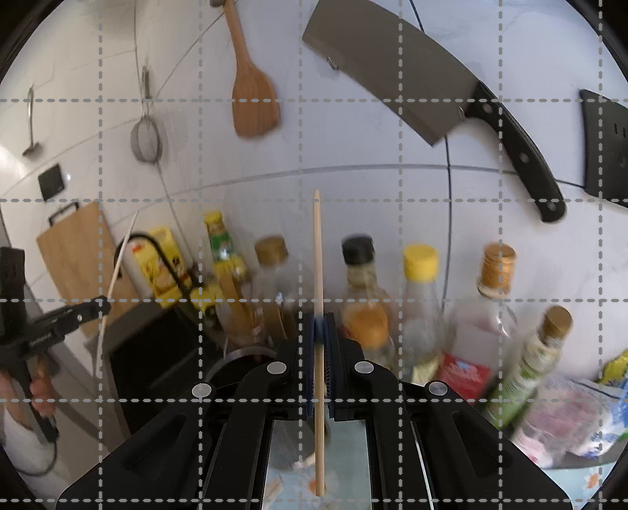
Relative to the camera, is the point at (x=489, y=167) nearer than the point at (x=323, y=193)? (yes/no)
yes
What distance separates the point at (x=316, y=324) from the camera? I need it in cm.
12.2 centimetres
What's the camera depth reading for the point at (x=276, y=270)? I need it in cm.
26.1 centimetres
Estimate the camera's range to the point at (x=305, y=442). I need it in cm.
22.3 centimetres
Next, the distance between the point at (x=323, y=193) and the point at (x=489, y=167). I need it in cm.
19.1 centimetres
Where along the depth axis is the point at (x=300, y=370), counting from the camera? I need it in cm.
8.0 centimetres
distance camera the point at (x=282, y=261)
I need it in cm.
25.8 centimetres
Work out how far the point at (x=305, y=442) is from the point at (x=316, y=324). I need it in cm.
20.5 centimetres
